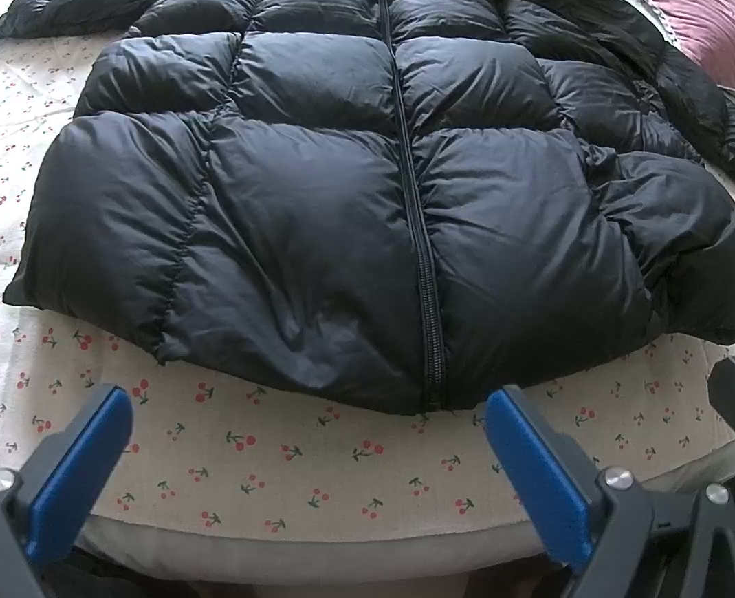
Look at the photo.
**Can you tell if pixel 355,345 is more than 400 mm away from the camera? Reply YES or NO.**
NO

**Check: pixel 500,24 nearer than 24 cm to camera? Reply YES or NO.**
NO

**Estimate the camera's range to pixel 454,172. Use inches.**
10.4 in

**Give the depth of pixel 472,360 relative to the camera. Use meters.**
0.225 m

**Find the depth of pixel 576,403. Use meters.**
0.263 m

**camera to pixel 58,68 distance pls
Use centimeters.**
39.3 cm

